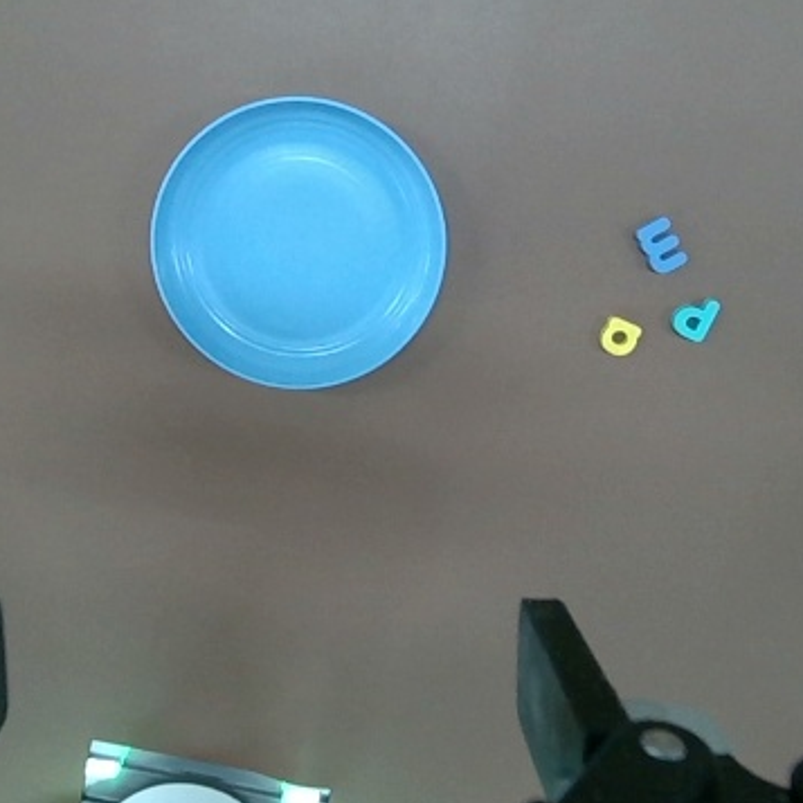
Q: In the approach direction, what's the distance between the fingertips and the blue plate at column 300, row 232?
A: Looks like 44.2 centimetres.
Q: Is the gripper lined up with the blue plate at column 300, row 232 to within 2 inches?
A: no
